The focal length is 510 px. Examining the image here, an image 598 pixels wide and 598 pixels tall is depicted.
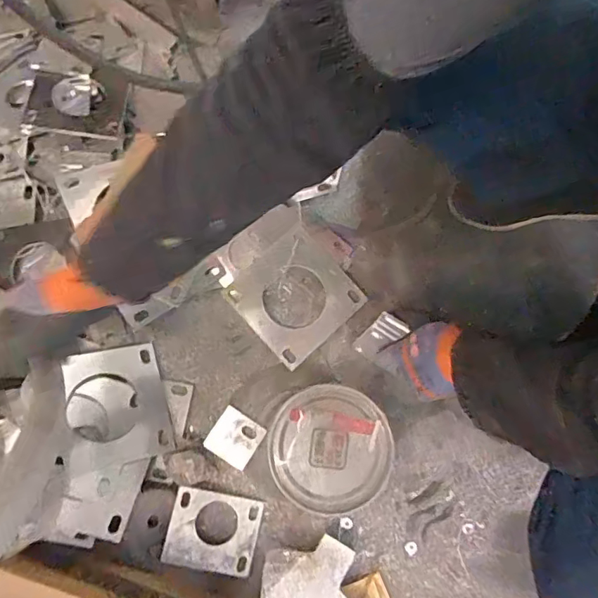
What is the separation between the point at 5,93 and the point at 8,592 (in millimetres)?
697

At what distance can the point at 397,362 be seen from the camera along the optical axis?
62.9 cm

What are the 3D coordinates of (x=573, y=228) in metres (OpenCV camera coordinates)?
(0.421, -0.107, 0.780)

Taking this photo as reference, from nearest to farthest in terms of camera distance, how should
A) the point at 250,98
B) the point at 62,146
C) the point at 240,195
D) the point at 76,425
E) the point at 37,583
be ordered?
1. the point at 250,98
2. the point at 240,195
3. the point at 37,583
4. the point at 76,425
5. the point at 62,146

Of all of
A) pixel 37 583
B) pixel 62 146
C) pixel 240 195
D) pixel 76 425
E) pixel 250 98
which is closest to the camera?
pixel 250 98

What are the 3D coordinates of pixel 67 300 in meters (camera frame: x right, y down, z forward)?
(-0.199, 0.001, 0.438)

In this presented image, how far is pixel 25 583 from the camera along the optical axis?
1.921 feet

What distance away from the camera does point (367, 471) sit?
0.678m

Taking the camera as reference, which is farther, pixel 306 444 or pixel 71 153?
pixel 71 153

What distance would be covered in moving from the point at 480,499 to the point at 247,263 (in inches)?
19.10

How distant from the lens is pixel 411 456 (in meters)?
0.743

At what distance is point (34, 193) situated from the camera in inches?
29.97

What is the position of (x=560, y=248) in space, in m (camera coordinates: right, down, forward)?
(0.403, -0.078, 0.786)

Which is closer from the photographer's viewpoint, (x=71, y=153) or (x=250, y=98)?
(x=250, y=98)

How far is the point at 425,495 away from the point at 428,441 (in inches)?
3.02

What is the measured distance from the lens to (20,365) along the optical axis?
0.691m

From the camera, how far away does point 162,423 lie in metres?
0.730

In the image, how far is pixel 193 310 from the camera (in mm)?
772

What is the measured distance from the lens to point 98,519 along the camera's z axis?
2.134ft

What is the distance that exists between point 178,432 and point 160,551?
15.8 cm

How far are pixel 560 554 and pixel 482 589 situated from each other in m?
0.313

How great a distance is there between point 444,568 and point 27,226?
77.2cm

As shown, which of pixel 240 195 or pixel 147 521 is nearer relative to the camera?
pixel 240 195
